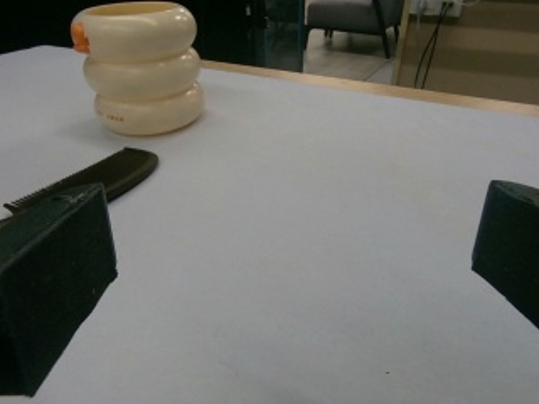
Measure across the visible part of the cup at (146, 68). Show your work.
Real size: about 9.5 cm
Edge pixels: (85, 74), (199, 63)
Size in pixels = sqrt((199 - 85)^2 + (74 - 63)^2) = 115 px
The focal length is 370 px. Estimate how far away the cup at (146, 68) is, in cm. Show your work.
Depth = focal length * real size / size in pixels = 370 * 9.5 / 115 = 30.6 cm
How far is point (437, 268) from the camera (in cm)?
18.8
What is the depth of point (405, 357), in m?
0.149
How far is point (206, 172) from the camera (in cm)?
27.7
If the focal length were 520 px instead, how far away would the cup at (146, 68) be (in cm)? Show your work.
Depth = focal length * real size / size in pixels = 520 * 9.5 / 115 = 43.0 cm
